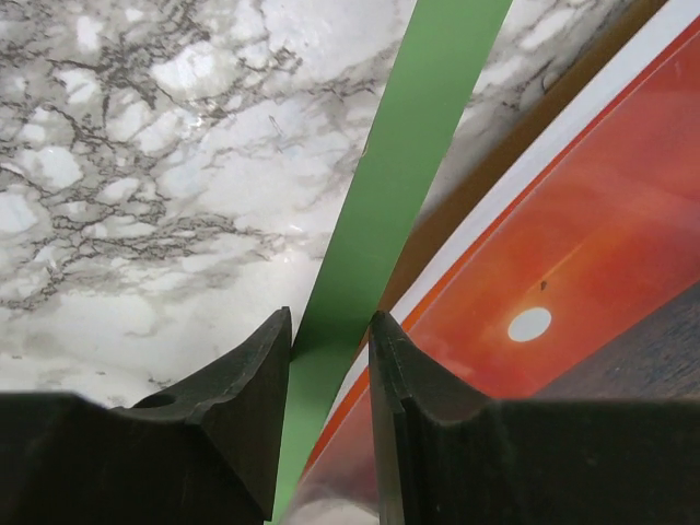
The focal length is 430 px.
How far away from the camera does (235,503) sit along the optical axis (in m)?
0.067

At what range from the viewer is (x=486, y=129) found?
20.6 cm

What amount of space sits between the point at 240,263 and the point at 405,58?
0.166 meters

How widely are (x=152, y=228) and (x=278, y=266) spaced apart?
0.234 feet

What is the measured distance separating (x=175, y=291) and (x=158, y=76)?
4.65 inches

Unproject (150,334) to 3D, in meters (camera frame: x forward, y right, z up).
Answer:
(0.268, -0.127, -0.042)

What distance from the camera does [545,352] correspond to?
26.7 cm

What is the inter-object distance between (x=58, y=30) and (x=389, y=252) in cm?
18.6

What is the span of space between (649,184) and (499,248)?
0.077 m

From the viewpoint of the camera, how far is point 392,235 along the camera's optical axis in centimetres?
12.3

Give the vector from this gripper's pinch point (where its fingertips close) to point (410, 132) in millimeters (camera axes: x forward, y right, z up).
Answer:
(-37, 21, 54)

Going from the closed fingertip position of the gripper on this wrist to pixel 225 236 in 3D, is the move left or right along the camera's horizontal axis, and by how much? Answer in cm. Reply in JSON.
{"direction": "left", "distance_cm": 6.3}

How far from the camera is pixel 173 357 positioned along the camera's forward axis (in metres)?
0.277

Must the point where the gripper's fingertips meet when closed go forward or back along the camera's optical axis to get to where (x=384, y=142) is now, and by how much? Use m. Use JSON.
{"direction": "back", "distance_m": 0.036}

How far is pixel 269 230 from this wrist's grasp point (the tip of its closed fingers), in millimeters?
101

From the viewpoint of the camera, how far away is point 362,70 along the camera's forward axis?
0.195 m

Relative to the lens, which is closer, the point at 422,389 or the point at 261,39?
the point at 422,389

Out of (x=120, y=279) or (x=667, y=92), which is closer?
(x=667, y=92)

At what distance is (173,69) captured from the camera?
19.6cm

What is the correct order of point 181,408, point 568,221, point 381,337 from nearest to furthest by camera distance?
point 181,408
point 381,337
point 568,221

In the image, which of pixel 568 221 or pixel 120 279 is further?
pixel 120 279

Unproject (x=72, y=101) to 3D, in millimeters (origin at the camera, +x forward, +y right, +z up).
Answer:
(203, -134, 80)

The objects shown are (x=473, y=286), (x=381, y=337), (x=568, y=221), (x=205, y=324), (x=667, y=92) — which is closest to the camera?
(x=381, y=337)

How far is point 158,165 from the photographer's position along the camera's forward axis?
21.7 cm

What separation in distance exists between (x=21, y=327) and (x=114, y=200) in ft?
0.386

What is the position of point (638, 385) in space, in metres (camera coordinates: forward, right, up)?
(0.279, 0.188, -0.078)

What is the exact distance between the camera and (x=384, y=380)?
0.089 m
